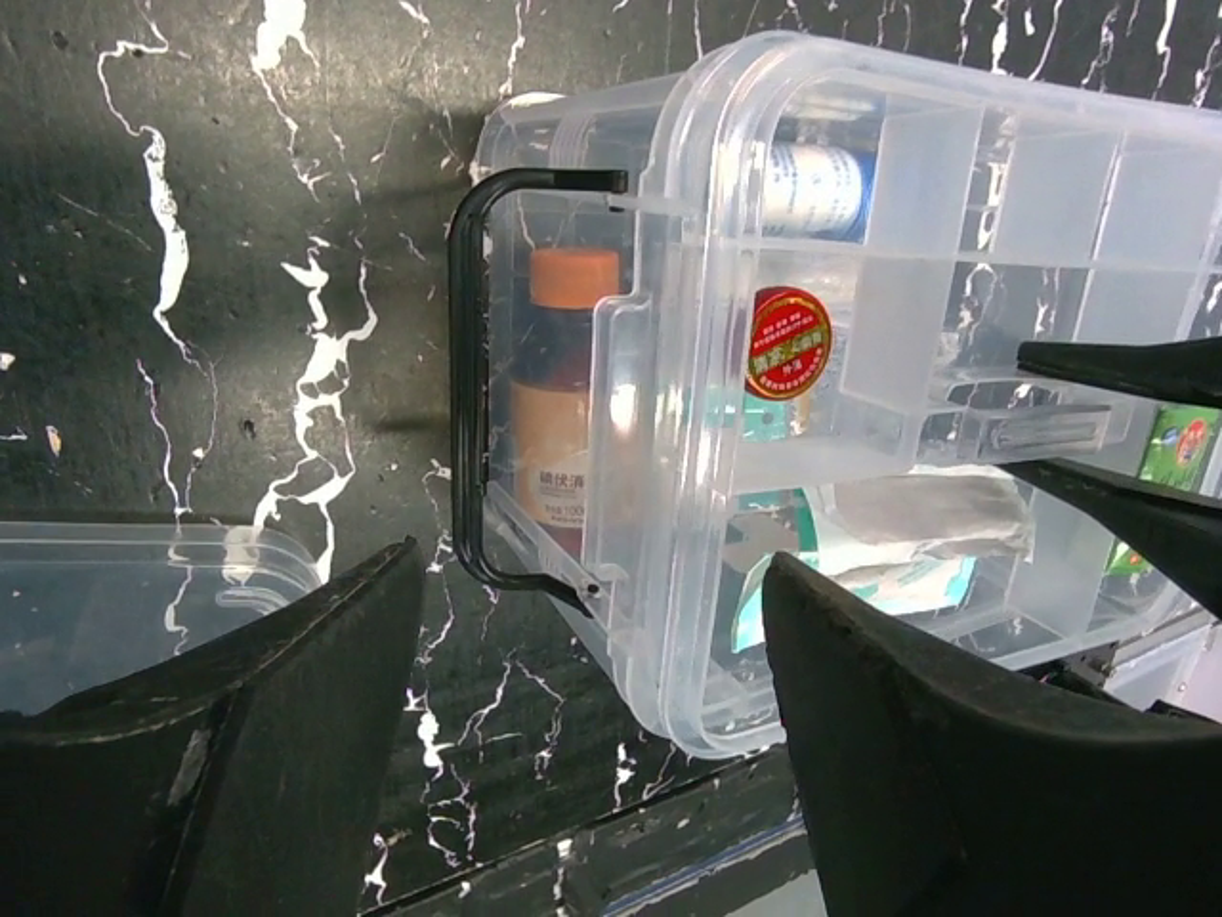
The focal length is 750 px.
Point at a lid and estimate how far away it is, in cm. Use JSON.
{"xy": [569, 277], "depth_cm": 22.8}
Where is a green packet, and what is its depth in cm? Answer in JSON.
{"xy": [1180, 438], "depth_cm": 22.4}
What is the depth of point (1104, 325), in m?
0.215
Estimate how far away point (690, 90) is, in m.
0.136
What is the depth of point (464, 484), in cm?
19.3
